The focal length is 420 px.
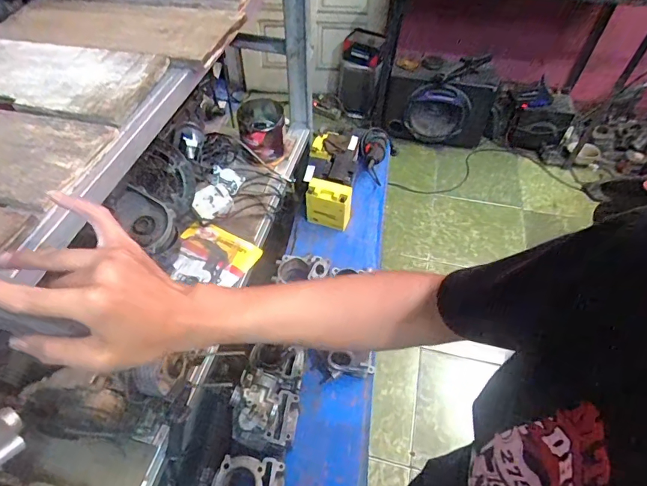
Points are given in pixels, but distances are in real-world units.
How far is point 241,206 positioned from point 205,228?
0.123 metres

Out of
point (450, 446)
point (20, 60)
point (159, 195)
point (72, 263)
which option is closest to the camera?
point (72, 263)

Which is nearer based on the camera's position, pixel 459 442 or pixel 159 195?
pixel 159 195

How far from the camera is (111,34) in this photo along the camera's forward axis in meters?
0.671

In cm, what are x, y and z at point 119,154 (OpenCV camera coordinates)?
(-25.7, -11.1, 52.2)

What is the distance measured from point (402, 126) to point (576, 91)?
743 mm

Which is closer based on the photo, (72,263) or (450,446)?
(72,263)

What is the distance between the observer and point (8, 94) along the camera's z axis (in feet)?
1.876

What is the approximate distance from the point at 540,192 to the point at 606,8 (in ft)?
2.311

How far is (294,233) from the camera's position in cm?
118.8

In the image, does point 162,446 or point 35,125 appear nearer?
point 35,125

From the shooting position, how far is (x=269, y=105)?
4.258 ft

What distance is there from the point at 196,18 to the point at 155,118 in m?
0.243

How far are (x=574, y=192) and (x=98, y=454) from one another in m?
1.935

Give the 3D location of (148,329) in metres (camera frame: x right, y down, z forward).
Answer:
(-0.131, 0.065, 0.312)

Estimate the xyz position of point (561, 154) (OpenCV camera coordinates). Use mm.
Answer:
(1068, -398, 1952)

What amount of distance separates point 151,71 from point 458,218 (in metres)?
1.490

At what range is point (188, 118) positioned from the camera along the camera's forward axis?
129.3 cm

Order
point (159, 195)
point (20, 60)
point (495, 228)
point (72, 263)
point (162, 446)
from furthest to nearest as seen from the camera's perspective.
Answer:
point (495, 228) → point (159, 195) → point (162, 446) → point (20, 60) → point (72, 263)

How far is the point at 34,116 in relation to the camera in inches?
21.32

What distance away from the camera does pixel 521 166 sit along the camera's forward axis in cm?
197.2

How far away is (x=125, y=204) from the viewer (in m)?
1.000

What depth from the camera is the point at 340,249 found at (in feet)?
4.002
